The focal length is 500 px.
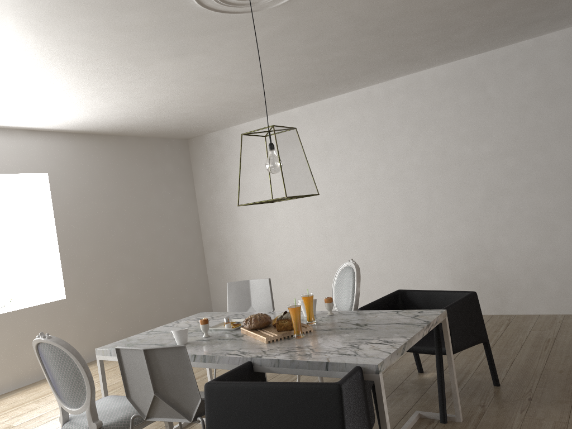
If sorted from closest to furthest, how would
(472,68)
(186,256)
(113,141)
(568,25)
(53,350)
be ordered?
1. (53,350)
2. (568,25)
3. (472,68)
4. (113,141)
5. (186,256)

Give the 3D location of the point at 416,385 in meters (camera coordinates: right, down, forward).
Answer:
(0.83, 1.08, 3.13)

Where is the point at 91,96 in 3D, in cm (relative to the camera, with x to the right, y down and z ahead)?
(-158, -96, 404)

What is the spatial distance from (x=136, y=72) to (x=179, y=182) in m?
2.84

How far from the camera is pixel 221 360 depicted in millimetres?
2309

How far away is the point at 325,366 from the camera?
6.52 ft

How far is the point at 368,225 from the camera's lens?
521 centimetres

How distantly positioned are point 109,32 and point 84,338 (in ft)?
11.0

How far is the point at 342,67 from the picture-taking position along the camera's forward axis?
4.27 m

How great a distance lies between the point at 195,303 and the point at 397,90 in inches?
141

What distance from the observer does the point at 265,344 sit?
7.88ft

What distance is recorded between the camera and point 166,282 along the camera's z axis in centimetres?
599

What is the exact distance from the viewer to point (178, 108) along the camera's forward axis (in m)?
4.82

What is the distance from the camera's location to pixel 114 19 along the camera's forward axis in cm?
269

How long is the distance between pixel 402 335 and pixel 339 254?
324 centimetres

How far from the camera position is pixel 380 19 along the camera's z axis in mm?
3262

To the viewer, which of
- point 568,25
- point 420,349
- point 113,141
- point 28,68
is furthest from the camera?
point 113,141

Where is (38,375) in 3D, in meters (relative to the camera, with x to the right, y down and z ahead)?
(-2.31, 1.50, 4.62)

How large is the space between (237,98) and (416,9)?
81.4 inches

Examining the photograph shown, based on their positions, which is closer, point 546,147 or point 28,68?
point 28,68

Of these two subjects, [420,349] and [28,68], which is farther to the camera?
[28,68]

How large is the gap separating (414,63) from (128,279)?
3758 mm

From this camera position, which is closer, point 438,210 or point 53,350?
point 53,350
